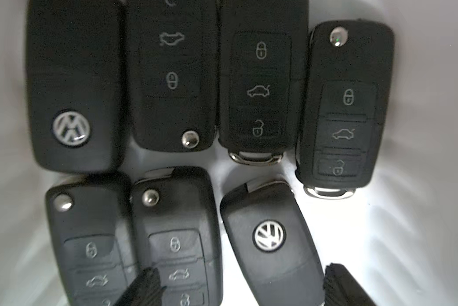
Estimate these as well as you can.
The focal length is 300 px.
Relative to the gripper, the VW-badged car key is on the right.
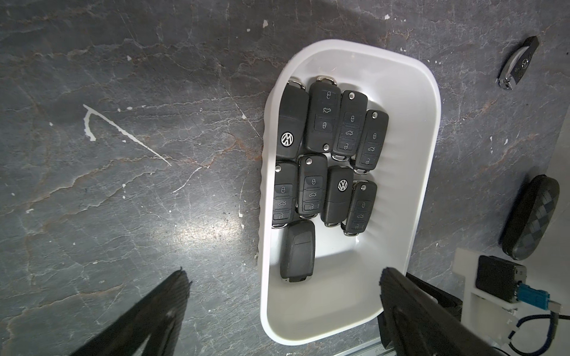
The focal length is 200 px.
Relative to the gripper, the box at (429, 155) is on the right.
